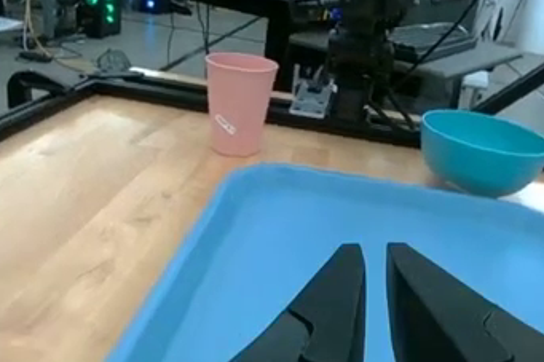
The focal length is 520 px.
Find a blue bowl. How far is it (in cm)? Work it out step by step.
Location: (485, 153)
Edges: (422, 139), (541, 169)
Span in the image = sqrt((541 - 422)**2 + (169 - 139)**2) = 123 px
Real span ~ 13.1 cm
Distance = focal length * real span / span in the image = 520 * 13.1 / 123 = 55.4 cm
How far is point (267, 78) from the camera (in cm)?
59.4
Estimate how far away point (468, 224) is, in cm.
53.5
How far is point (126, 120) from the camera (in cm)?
66.9
